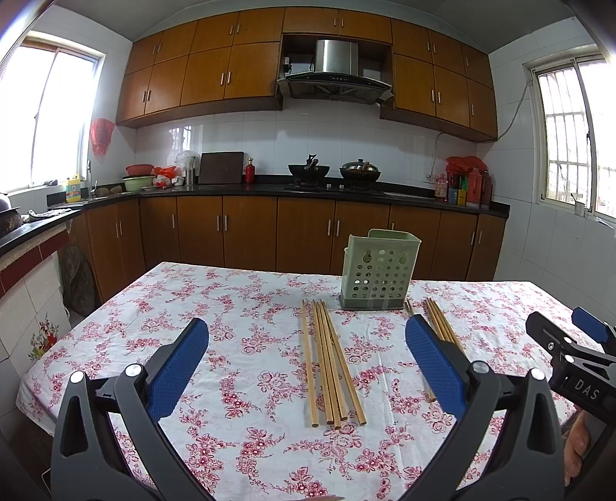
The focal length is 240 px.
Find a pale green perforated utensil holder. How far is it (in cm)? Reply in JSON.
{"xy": [379, 261], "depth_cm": 39.7}
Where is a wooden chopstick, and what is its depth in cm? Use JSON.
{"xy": [304, 327], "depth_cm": 36.2}
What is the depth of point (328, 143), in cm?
191.2
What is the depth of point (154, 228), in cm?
155.7
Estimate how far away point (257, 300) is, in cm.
43.6
